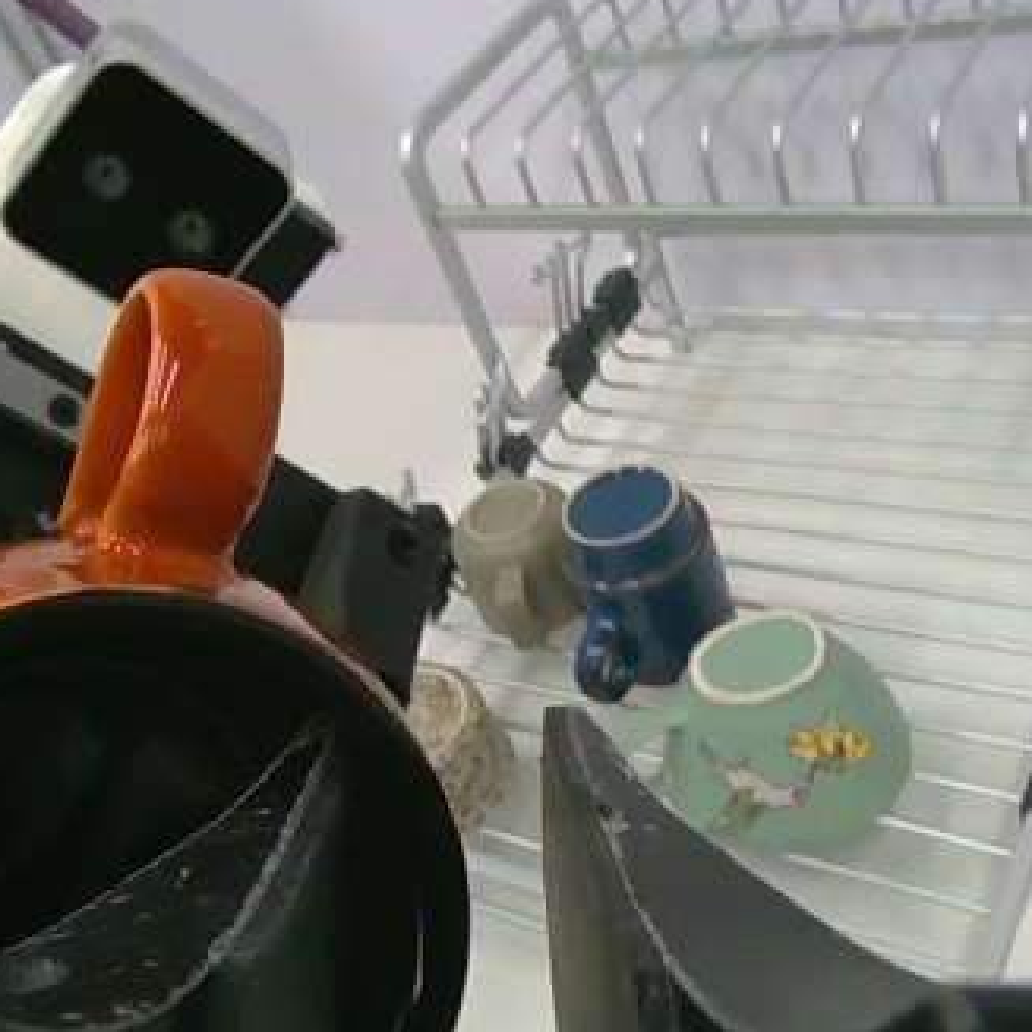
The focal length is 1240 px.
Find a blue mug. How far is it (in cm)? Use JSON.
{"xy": [645, 563], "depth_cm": 49.6}
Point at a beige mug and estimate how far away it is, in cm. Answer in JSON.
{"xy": [509, 525], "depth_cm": 56.4}
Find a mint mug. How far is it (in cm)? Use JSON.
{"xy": [790, 743], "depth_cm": 43.7}
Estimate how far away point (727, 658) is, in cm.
45.8
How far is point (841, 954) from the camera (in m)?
0.08
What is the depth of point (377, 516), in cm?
23.7
